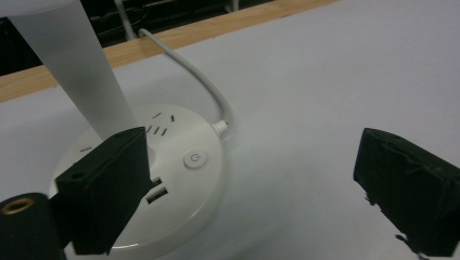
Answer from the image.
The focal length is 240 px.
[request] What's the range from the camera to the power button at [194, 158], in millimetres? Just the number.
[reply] 160
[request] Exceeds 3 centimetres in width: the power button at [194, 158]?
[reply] No.
